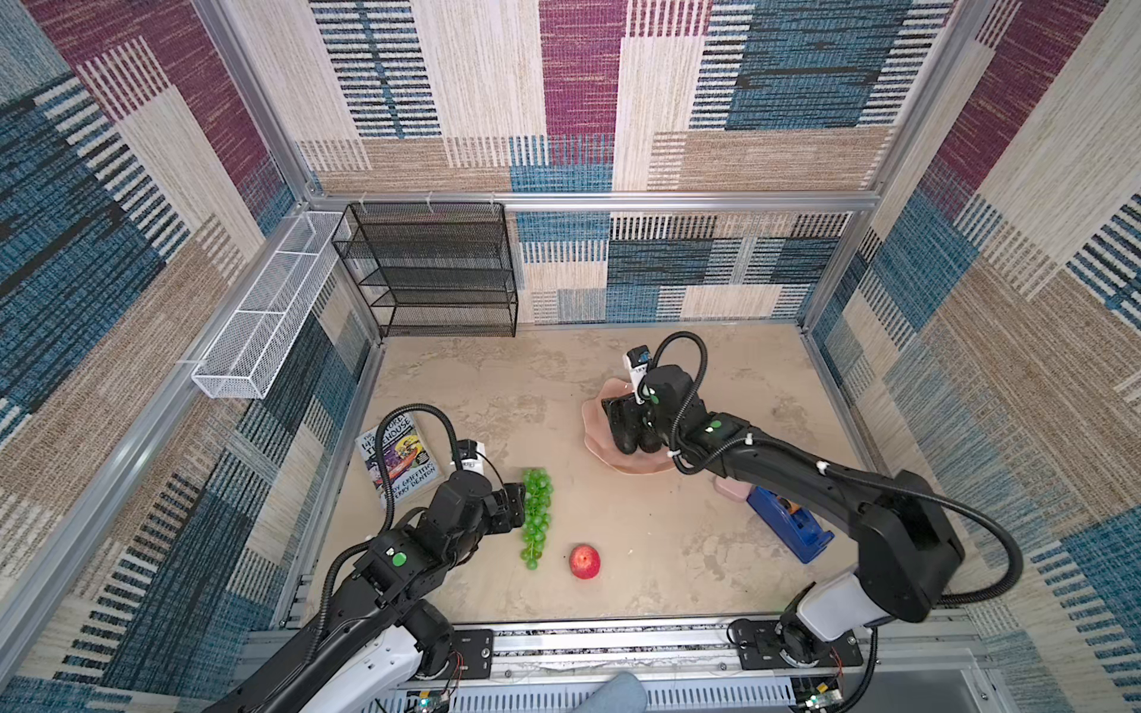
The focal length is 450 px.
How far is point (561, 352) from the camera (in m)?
1.19
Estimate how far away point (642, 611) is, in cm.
79.4
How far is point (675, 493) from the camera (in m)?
0.93
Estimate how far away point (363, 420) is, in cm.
106.4
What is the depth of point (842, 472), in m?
0.51
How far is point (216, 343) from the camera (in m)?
0.68
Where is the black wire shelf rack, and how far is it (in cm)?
(425, 270), 112.9 cm
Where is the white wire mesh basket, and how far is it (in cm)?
(244, 358), 71.8 cm
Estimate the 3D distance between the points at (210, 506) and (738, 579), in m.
0.89
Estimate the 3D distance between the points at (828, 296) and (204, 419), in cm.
134.8
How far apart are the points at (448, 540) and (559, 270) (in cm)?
75.7
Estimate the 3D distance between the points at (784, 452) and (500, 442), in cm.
62.8
